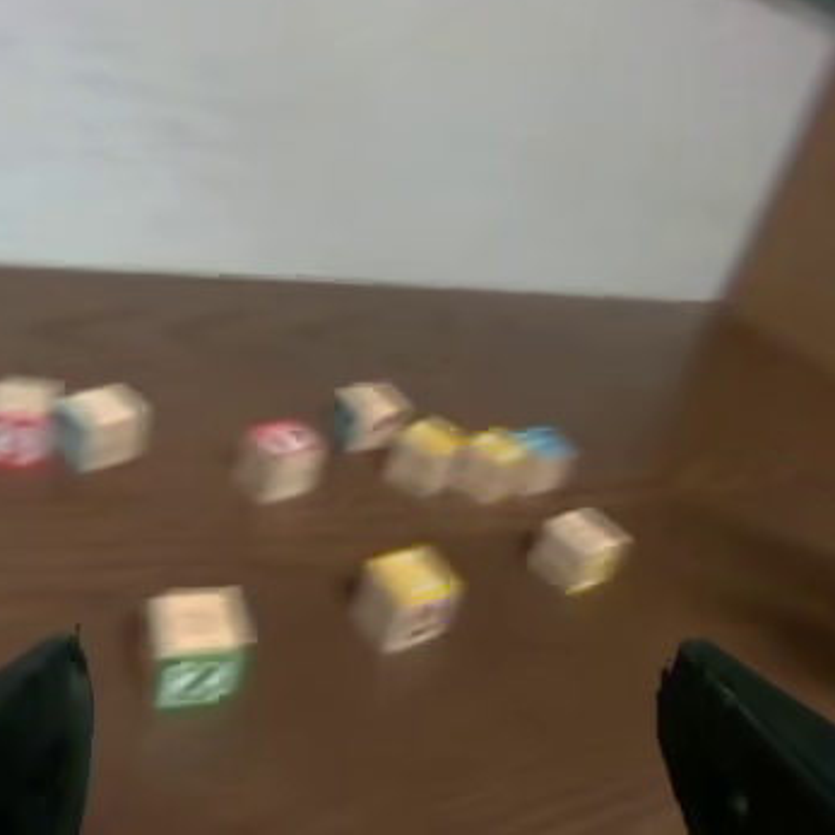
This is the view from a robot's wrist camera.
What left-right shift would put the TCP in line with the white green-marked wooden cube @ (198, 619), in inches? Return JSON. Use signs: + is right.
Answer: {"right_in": -2.6}
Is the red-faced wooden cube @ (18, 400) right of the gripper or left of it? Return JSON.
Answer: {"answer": "left"}
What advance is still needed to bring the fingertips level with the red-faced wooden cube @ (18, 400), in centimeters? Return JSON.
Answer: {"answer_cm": 26.8}
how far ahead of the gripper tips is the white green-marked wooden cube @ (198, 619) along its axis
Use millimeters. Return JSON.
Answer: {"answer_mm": 156}
